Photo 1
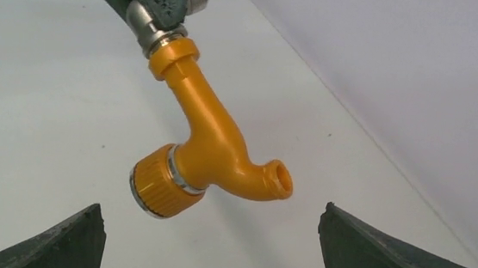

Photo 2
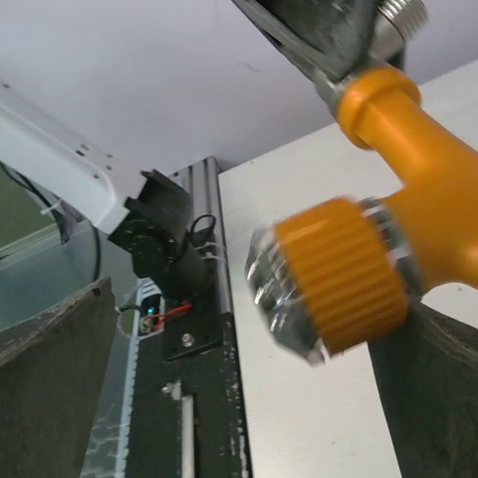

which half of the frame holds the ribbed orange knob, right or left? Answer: right
